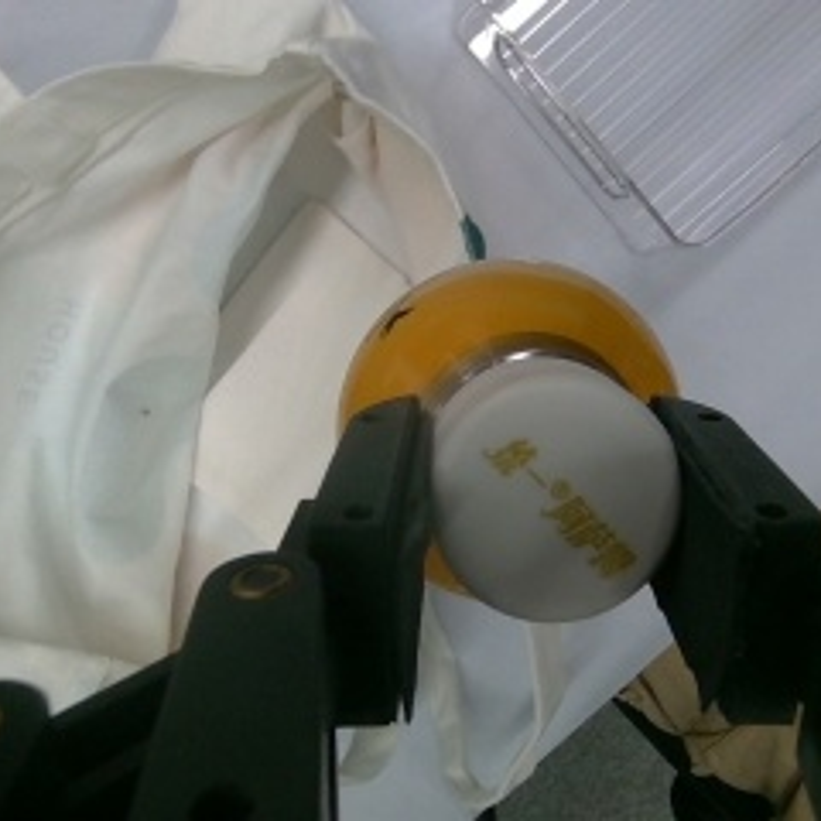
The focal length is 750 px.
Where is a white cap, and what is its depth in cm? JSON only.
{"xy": [552, 446], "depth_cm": 8.9}
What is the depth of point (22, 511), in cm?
34.3
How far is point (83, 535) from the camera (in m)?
0.34
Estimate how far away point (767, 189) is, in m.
0.37
